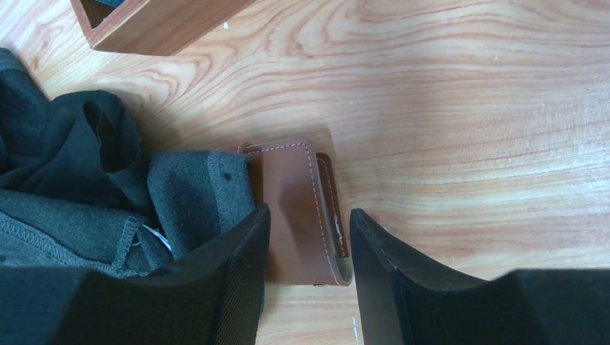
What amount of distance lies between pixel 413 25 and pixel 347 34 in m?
0.029

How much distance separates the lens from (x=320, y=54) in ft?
0.507

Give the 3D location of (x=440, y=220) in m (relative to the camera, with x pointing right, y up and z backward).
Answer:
(0.062, -0.022, -0.147)

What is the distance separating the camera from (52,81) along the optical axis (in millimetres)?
253

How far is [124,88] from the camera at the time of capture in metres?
0.220

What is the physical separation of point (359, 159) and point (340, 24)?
0.063 meters

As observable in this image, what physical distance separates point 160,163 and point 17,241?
86 millimetres

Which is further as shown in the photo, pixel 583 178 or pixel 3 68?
pixel 3 68

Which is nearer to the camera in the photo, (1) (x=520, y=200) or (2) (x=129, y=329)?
(2) (x=129, y=329)

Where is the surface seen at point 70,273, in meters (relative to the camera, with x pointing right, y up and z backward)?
(-0.025, -0.011, -0.034)

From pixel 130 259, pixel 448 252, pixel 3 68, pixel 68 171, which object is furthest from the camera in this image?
pixel 3 68

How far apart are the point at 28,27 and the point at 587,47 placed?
347 mm

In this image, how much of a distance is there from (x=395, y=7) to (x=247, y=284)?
123 mm

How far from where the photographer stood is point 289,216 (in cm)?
15.9

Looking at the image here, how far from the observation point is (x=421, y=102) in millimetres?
140

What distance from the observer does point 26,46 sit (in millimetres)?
257

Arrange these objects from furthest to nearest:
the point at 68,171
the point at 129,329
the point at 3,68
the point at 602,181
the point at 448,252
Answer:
the point at 3,68, the point at 68,171, the point at 448,252, the point at 602,181, the point at 129,329

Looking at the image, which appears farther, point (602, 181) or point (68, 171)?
point (68, 171)

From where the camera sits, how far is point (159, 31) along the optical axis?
0.522ft

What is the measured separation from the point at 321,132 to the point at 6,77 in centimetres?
25.9

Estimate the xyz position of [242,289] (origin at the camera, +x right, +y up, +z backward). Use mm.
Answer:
(-16, -30, -83)

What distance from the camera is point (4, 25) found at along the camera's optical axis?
0.262 m

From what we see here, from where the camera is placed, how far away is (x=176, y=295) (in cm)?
4.3
